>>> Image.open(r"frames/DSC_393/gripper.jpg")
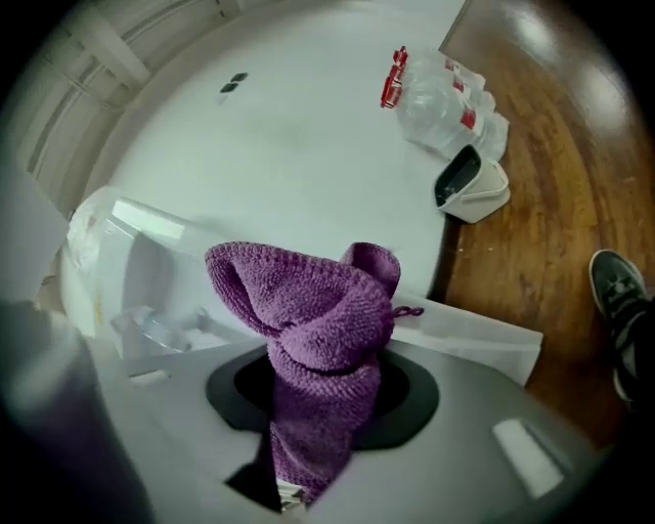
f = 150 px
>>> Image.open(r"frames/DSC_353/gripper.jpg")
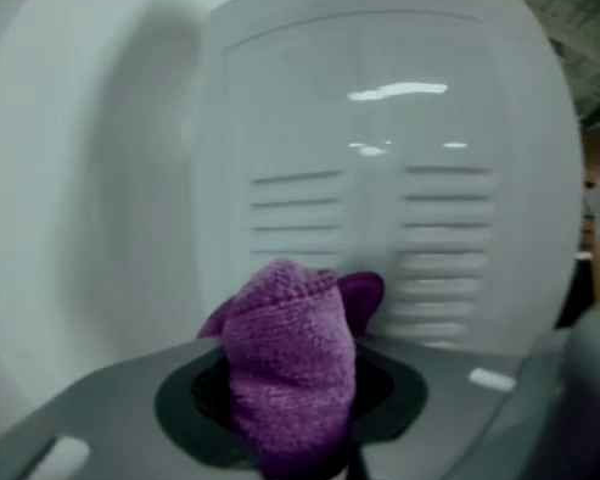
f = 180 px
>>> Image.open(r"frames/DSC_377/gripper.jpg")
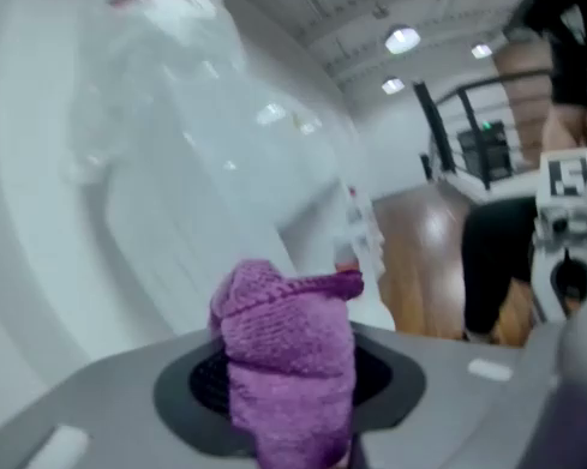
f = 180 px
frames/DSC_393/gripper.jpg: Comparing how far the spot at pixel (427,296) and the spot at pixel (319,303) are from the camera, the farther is the spot at pixel (427,296).
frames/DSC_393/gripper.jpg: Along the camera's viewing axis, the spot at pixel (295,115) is 50cm out.
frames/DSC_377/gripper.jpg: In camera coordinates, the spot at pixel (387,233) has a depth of 177cm.
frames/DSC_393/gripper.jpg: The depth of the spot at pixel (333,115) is 50cm.
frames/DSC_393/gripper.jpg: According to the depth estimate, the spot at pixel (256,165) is 48cm from the camera.
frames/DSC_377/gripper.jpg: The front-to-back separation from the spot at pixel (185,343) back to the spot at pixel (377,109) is 366cm.
